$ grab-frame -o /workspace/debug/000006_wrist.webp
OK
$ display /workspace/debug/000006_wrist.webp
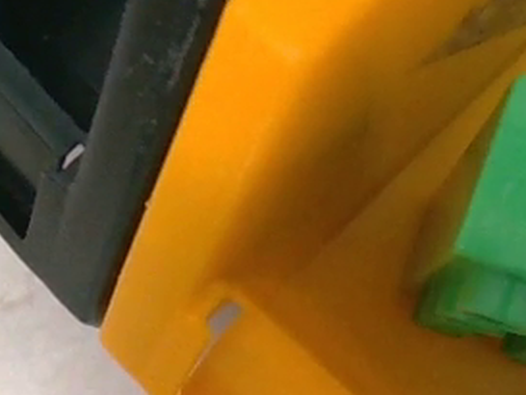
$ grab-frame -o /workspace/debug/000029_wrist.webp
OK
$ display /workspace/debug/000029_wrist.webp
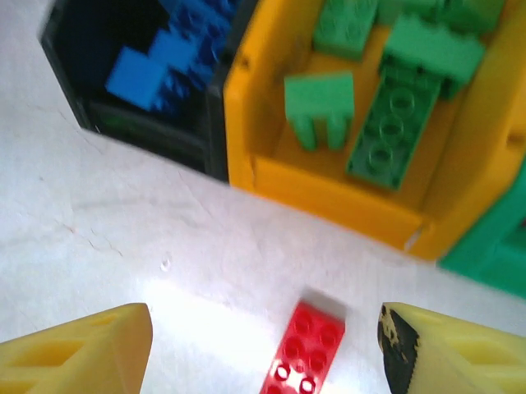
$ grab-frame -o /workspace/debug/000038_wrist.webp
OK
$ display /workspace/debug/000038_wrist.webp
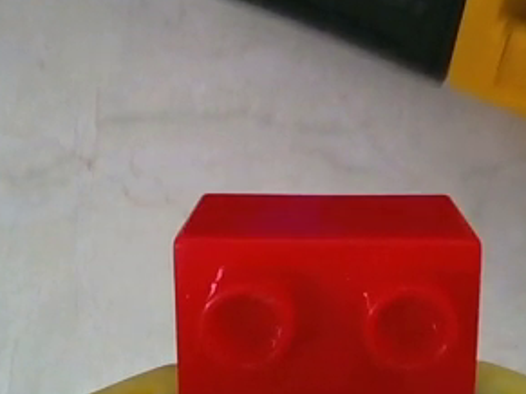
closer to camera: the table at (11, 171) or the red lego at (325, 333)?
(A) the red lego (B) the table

A

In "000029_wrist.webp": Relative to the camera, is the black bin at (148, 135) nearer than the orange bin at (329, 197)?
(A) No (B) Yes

A

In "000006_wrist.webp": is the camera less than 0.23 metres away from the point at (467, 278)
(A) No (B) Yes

B

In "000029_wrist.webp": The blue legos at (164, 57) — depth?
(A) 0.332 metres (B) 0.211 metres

B

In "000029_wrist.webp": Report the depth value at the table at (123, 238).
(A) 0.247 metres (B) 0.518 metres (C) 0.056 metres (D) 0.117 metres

A

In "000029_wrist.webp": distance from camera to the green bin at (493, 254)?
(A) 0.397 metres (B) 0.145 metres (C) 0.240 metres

B

